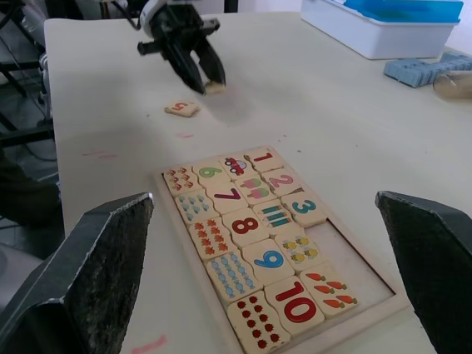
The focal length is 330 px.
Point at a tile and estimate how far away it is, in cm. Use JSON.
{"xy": [255, 321], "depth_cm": 19.8}
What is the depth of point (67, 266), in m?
0.060
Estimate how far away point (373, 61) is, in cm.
59.0
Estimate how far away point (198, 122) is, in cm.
38.7
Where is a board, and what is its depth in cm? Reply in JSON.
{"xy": [315, 311], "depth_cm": 20.5}
